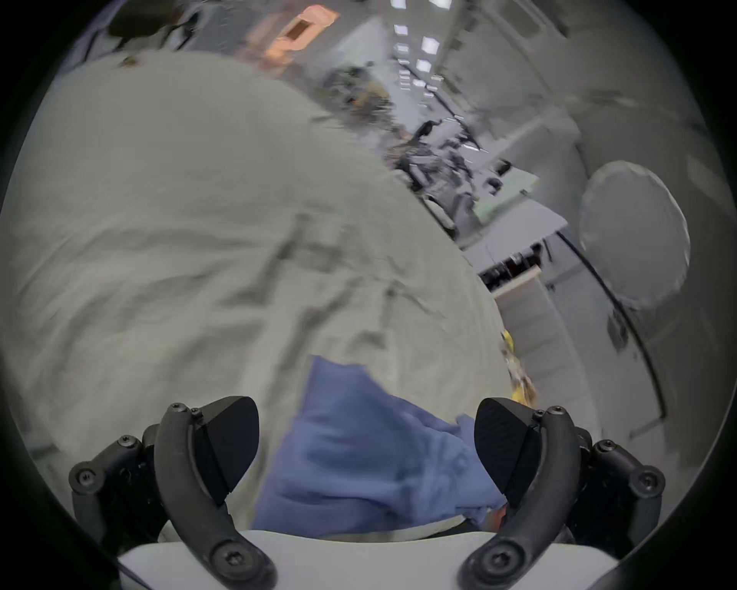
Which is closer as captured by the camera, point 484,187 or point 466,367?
point 466,367

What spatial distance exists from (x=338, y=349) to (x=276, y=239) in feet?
0.462

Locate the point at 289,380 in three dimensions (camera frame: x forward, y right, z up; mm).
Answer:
(169, -67, -71)

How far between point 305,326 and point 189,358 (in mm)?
112

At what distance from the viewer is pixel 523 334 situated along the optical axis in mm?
1011

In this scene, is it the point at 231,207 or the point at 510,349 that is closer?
the point at 231,207

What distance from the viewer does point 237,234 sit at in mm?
193

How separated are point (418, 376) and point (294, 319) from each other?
0.205m

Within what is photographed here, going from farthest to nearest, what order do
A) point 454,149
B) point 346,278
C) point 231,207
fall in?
1. point 454,149
2. point 346,278
3. point 231,207

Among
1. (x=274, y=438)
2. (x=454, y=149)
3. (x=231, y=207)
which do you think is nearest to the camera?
(x=274, y=438)

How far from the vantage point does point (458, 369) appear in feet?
1.414

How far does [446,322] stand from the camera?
48.8 centimetres

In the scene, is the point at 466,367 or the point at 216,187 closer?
the point at 216,187

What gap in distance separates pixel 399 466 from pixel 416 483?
4.0 centimetres

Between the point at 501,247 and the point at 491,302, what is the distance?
2309 millimetres

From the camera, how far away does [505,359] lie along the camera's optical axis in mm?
871

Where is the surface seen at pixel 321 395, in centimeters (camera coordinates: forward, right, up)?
(18.1, -4.3, -9.0)

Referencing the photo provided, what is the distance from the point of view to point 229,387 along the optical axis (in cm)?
12.9

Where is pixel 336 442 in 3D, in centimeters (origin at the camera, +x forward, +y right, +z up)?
(16.7, -3.0, -13.2)

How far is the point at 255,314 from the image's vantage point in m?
0.172

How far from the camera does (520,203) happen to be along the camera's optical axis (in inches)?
128.28

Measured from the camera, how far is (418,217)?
814 millimetres

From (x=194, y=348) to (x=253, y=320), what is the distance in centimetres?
5.7
